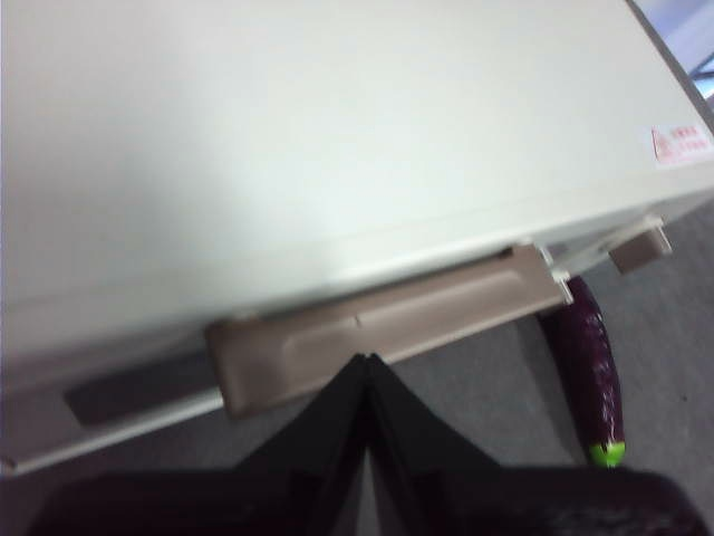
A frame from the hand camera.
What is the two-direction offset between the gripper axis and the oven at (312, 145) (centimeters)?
left 1.9 centimeters, up 5.0 centimeters

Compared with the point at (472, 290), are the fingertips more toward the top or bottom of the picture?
bottom

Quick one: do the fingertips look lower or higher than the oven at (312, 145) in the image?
lower

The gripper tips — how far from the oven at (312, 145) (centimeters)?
8.9 centimeters

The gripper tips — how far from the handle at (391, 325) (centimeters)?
5.0 centimeters

